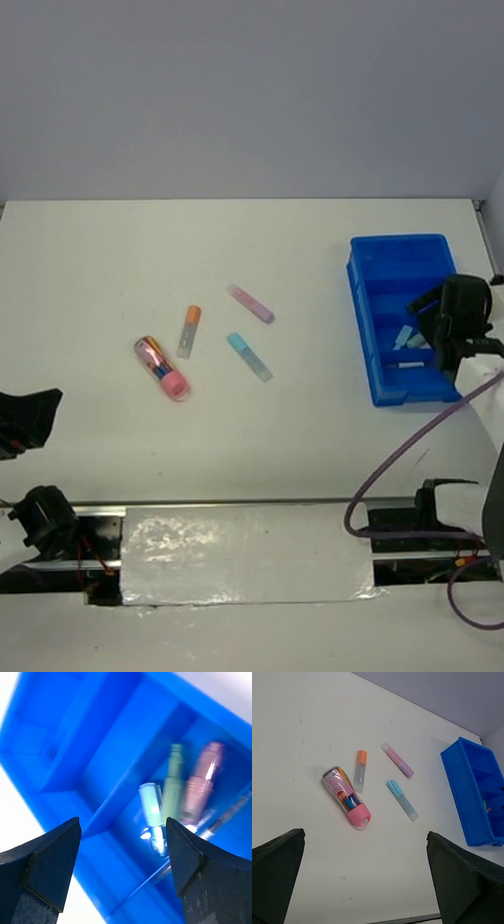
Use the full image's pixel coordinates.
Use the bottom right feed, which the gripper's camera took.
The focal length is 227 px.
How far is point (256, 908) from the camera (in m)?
0.091
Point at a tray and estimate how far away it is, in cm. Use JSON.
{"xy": [469, 808], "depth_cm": 66.4}
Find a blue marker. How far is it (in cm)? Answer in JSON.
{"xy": [402, 799], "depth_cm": 58.0}
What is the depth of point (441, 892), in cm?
11.5
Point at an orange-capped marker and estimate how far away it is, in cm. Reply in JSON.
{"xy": [361, 771], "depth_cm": 53.4}
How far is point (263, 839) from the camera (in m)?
0.372
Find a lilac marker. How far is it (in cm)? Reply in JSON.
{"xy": [401, 764], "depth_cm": 62.0}
